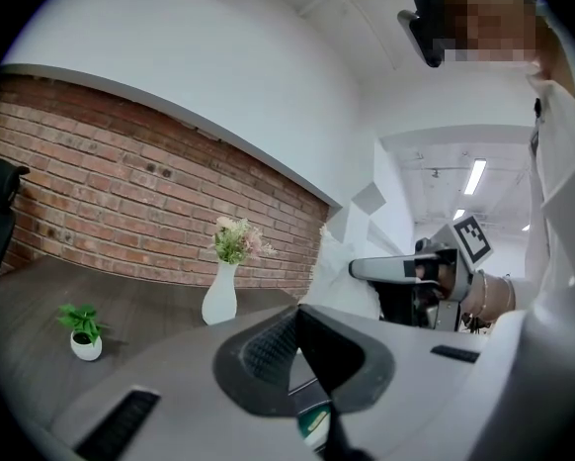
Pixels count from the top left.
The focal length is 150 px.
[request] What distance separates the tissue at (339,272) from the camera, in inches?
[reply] 6.8 in
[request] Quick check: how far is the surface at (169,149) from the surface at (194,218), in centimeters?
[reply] 31.3 cm
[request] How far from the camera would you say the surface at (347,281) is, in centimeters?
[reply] 17.1 cm
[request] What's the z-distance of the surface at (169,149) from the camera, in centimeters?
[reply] 49.3 cm
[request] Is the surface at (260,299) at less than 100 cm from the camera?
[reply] Yes
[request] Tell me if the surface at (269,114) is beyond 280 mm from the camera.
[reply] Yes
